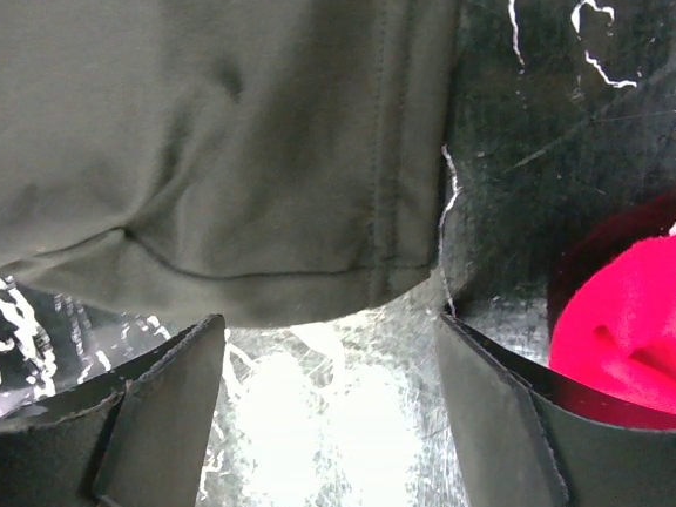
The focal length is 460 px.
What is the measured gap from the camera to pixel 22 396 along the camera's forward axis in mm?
270

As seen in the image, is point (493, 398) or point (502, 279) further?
point (502, 279)

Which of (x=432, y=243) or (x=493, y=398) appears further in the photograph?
(x=432, y=243)

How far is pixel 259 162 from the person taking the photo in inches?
5.77

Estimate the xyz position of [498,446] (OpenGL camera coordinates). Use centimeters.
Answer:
(3.2, -3.9, -9.2)

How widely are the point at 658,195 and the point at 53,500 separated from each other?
0.457 ft

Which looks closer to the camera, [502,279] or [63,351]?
[502,279]

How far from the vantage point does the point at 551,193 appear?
4.87 inches

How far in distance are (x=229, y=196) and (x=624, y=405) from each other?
0.397 feet

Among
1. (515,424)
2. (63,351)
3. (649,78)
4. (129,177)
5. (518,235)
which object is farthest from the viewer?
(63,351)

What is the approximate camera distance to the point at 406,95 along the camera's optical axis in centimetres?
12.6

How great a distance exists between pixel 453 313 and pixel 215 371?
0.077 metres

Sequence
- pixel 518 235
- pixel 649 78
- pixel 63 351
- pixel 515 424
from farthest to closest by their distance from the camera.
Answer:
pixel 63 351 > pixel 518 235 > pixel 649 78 > pixel 515 424

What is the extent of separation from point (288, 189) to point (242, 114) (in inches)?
1.06

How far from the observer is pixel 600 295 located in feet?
0.392

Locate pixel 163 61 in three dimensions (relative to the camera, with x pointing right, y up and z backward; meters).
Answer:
(-0.055, 0.061, -0.145)

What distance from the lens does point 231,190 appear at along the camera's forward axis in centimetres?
15.1

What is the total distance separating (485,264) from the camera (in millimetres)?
138

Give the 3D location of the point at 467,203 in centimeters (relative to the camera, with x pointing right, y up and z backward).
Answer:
(3.7, 1.4, -13.2)

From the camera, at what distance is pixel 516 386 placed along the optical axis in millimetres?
87

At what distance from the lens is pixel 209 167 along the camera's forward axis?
15.3cm

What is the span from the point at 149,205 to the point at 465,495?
0.546 feet

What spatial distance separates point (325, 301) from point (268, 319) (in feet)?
0.074
